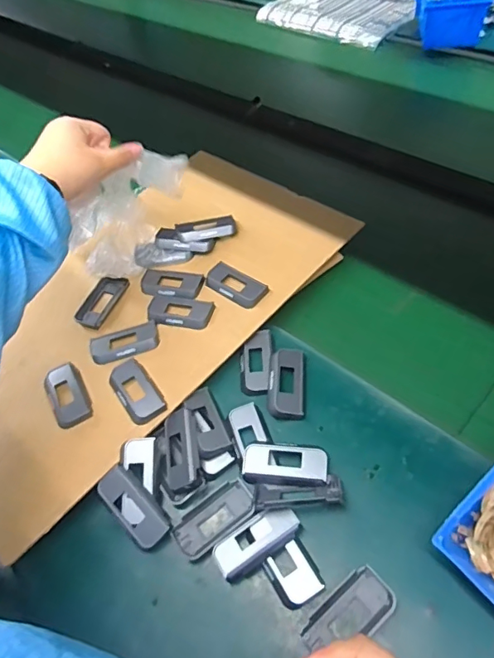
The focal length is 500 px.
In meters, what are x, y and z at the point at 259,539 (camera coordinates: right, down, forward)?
(0.011, 0.175, 0.413)

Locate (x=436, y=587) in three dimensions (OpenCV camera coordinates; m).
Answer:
(0.144, 0.197, 0.378)

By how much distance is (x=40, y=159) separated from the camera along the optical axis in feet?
1.571

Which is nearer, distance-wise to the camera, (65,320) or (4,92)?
(65,320)

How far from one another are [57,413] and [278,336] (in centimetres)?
24.2

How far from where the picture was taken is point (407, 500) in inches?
16.52

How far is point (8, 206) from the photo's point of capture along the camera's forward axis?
0.418 m

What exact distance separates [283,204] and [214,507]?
393 mm

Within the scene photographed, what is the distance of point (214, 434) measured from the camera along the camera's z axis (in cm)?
47.4

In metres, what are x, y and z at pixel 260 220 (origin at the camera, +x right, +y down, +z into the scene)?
(0.017, -0.138, 0.634)

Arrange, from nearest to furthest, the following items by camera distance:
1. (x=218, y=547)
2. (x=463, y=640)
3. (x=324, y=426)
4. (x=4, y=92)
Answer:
(x=463, y=640), (x=218, y=547), (x=324, y=426), (x=4, y=92)

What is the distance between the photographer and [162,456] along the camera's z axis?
0.471 metres

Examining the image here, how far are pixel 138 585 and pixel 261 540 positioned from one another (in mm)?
114

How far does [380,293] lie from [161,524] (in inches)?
13.81

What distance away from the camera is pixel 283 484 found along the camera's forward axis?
443 mm

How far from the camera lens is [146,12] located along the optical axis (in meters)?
1.333

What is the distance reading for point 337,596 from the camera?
388mm

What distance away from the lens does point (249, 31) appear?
109.3 centimetres

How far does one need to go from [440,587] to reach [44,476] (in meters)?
0.354

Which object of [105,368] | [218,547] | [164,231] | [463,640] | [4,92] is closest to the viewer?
[463,640]

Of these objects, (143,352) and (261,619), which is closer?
(261,619)

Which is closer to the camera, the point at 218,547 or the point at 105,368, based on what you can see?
the point at 218,547

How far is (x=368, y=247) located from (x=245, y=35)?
0.638m
